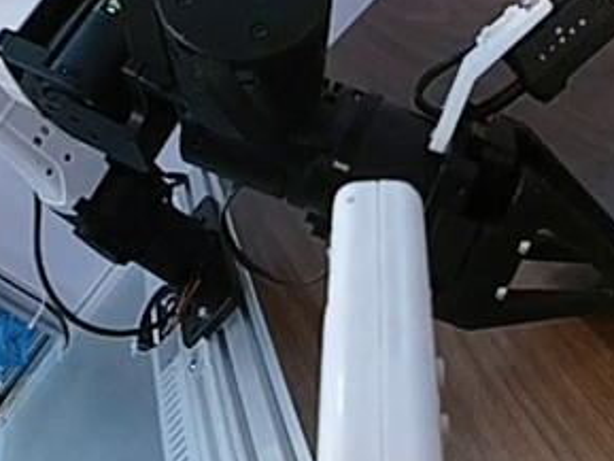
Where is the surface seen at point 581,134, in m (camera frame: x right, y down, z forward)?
(0.156, -0.056, 0.390)

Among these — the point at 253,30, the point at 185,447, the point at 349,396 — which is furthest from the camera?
the point at 185,447

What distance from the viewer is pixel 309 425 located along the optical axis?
0.431m

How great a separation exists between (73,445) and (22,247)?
0.270 m

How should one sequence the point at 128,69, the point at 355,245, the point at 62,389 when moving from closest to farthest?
the point at 355,245, the point at 128,69, the point at 62,389

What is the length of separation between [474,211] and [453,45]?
32.2 cm

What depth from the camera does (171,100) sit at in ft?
0.944

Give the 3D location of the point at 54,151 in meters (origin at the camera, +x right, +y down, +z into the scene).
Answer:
(-0.199, -0.062, 0.543)

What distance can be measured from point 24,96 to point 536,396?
10.88 inches

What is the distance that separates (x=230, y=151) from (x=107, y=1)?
8.9cm

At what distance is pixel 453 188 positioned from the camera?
0.260 meters

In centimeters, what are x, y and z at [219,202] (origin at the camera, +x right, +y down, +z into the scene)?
(-8.8, -2.8, 72.6)

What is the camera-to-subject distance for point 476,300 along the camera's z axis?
272mm

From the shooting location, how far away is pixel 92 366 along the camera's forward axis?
74.7cm

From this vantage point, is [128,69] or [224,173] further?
[224,173]

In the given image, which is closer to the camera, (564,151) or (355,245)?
(355,245)

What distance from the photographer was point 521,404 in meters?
0.321

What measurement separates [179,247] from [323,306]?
0.189m

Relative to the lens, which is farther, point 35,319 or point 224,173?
point 35,319

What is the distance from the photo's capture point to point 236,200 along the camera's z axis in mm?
708

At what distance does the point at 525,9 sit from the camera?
25.1cm

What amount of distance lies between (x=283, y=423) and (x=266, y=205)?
24.5 centimetres

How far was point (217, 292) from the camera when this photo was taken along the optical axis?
23.55 inches
